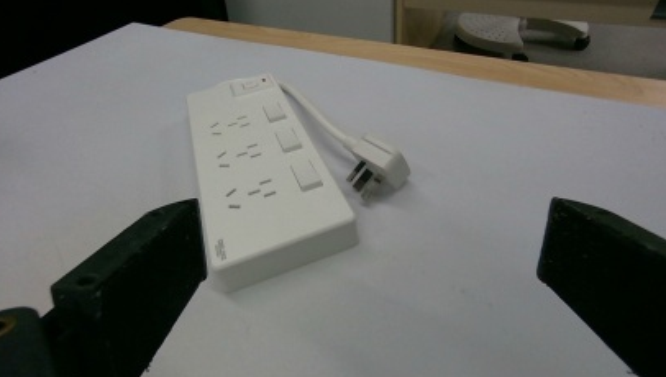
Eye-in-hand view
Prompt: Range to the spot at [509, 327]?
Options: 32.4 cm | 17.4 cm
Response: 17.4 cm

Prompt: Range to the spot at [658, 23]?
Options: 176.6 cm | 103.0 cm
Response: 103.0 cm

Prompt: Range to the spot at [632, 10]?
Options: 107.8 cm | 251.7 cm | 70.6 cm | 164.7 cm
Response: 107.8 cm

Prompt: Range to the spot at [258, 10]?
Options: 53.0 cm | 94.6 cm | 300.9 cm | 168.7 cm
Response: 168.7 cm

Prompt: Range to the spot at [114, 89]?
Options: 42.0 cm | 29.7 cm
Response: 42.0 cm

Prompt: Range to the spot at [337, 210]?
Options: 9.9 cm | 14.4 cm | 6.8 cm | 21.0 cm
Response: 21.0 cm

